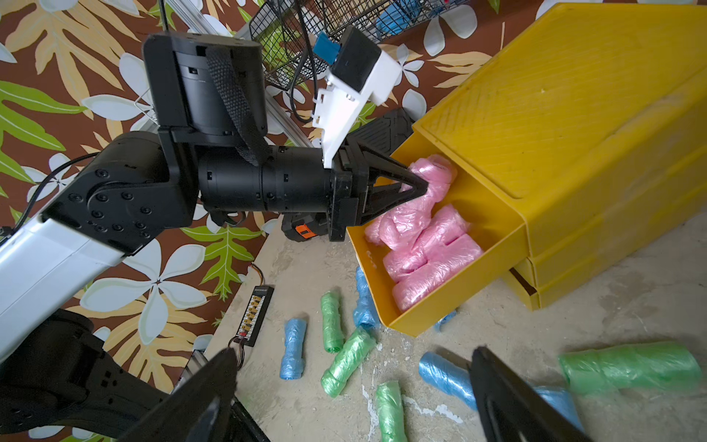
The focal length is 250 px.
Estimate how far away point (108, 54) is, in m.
0.562
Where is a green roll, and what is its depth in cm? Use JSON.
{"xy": [632, 367], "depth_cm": 24.5}
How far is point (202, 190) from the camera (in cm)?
19.6
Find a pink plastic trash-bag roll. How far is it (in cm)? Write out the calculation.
Pixel: (453, 256)
Endpoints: (395, 300), (473, 240)
Apparent size = √((473 - 395)² + (300 - 240)²) = 98 px
True size ≈ 9.7 cm
Distance from the camera = focal length · true size / apparent size = 250 · 9.7 / 98 = 24.7 cm
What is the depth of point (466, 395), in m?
0.306
